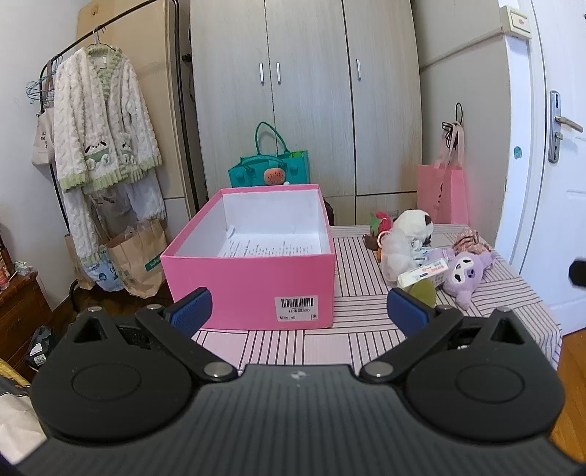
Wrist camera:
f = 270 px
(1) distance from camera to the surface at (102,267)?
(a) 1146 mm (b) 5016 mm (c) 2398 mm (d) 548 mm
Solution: a
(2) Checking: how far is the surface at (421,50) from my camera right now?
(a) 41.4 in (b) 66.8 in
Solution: a
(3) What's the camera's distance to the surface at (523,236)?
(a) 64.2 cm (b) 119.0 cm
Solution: a
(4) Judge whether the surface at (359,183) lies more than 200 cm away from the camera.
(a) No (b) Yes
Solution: a
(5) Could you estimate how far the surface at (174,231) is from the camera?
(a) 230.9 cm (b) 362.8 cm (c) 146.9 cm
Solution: c
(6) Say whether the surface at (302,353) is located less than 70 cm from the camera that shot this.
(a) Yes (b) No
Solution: a
